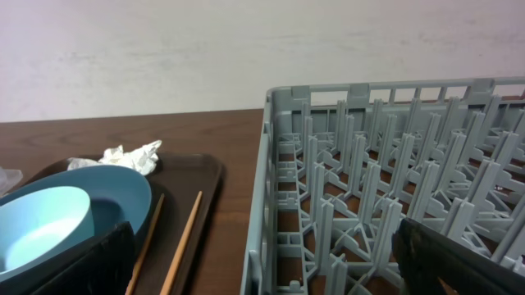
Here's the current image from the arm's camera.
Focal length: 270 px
Query: Which direction, right or left, takes the gripper farther from the tissue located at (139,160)?
Result: Right
Query: Where the brown serving tray located at (186,174) currently is, that's where the tissue located at (139,160) should go; what's the move in the camera's left/right, up/down and forward/back directions? I need it in cm.
Result: Right 7.2 centimetres, down 2.3 centimetres, forward 0.0 centimetres
